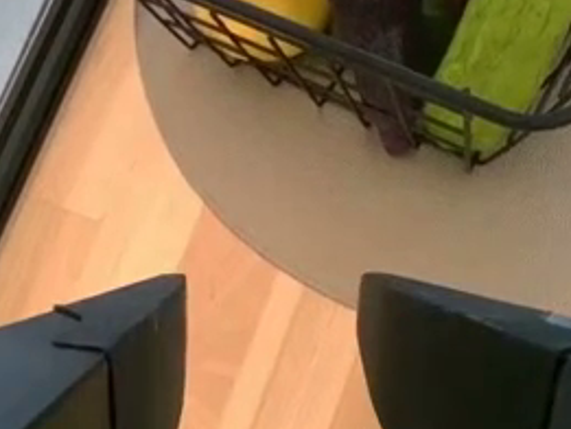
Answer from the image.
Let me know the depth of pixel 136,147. About 37.1cm.
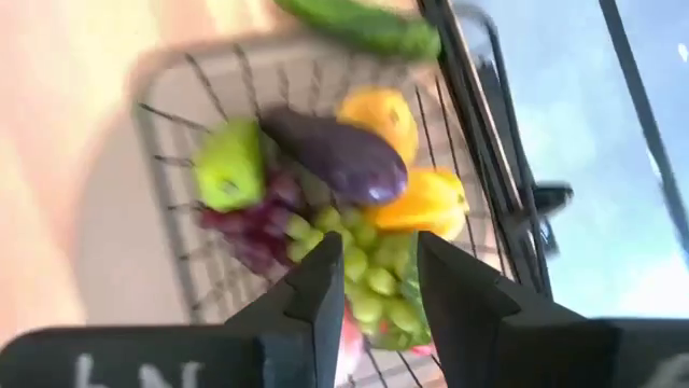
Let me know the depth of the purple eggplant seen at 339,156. About 21.5cm.
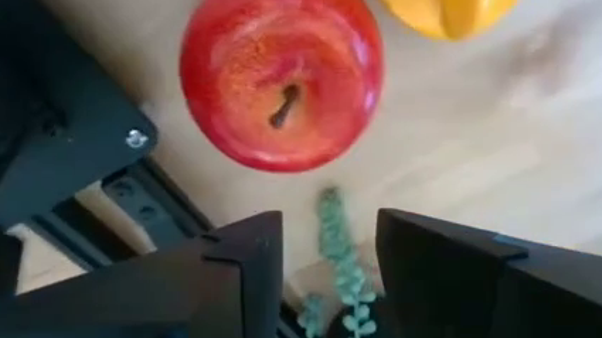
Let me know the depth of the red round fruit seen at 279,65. About 15.4cm.
